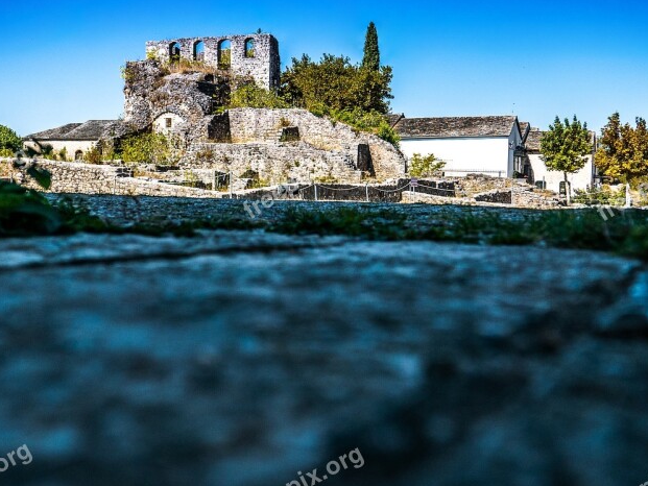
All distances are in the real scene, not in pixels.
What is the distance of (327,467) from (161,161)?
3059 cm

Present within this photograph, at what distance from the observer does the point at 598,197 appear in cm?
1870

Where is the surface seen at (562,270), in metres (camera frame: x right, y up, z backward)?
(0.70, -0.08, -1.62)

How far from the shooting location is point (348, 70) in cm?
3603

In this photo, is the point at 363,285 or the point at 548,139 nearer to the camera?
the point at 363,285

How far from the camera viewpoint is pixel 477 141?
3748 cm

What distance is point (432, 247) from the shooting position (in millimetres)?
2335

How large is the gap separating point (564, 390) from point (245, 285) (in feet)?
2.54

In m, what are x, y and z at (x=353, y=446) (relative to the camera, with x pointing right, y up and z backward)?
(0.03, -0.21, -0.58)

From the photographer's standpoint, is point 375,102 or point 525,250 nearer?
point 525,250

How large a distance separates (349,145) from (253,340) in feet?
91.9

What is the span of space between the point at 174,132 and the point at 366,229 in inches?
1094

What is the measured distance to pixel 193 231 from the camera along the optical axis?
9.90 feet

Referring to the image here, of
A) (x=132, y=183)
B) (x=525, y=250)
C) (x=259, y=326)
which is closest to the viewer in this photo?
(x=259, y=326)

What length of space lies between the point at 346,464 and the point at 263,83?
119 feet

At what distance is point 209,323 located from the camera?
3.13ft

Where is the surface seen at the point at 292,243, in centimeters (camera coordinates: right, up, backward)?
(-13, 0, -235)

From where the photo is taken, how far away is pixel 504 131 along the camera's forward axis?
36975 millimetres

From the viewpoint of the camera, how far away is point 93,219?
3.55 meters

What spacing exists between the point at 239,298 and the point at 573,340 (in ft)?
2.08

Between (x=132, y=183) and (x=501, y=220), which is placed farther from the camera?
(x=132, y=183)

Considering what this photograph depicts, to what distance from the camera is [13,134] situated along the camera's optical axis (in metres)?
37.8

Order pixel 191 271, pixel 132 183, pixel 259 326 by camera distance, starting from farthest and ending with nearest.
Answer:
pixel 132 183, pixel 191 271, pixel 259 326
